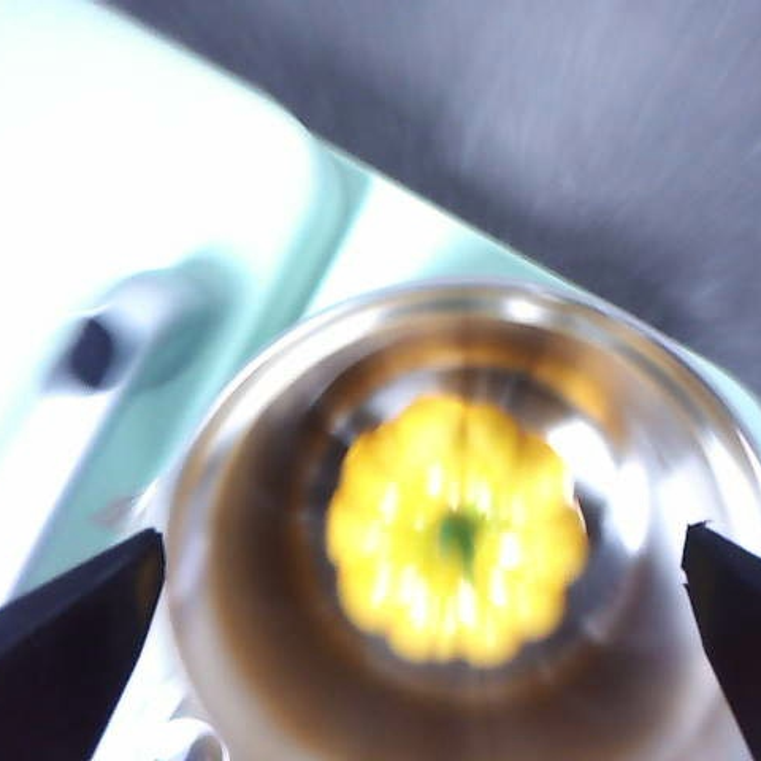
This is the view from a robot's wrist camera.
Should the end effector go left or right so it's aligned with the steel bowl located at column 292, row 682?
left
What's the remaining forward stroke to the steel bowl located at column 292, row 682? A rough figure will do. Don't use digits.
five centimetres
